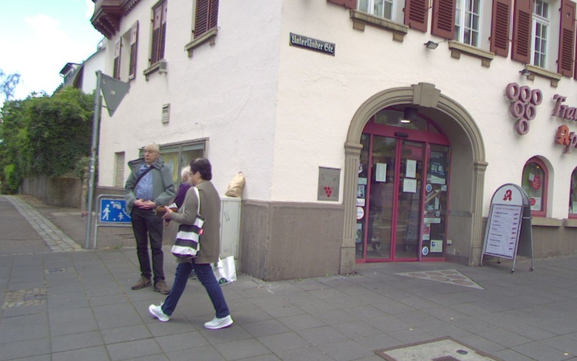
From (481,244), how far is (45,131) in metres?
15.5

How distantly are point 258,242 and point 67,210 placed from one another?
11492 millimetres

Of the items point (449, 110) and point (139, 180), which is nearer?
point (139, 180)

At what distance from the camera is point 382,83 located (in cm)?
736

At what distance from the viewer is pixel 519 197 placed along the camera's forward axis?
7.80 metres

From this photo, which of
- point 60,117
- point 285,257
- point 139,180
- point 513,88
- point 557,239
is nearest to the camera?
point 139,180

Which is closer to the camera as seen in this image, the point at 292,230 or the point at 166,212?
the point at 166,212

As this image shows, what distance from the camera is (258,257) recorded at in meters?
6.66

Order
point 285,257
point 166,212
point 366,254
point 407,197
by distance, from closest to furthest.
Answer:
point 166,212 < point 285,257 < point 366,254 < point 407,197

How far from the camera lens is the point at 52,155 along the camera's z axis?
58.6ft

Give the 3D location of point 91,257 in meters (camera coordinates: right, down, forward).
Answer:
(-3.20, 1.22, 8.01)

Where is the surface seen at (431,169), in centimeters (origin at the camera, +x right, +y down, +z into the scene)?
(268, -20, 869)

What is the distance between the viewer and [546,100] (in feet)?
30.2

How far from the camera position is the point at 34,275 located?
6.69 metres

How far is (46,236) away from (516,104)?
9.95 metres

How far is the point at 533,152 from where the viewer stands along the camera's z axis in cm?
905

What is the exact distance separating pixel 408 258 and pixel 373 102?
2.83 metres

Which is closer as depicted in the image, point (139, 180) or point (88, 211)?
point (139, 180)

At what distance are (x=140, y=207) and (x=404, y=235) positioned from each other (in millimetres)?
6240

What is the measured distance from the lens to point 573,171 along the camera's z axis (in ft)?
31.4

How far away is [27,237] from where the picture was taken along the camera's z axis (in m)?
10.4

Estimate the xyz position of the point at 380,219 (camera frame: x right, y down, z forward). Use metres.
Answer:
(2.03, 0.81, 10.27)

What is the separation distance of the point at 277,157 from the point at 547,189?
20.4ft
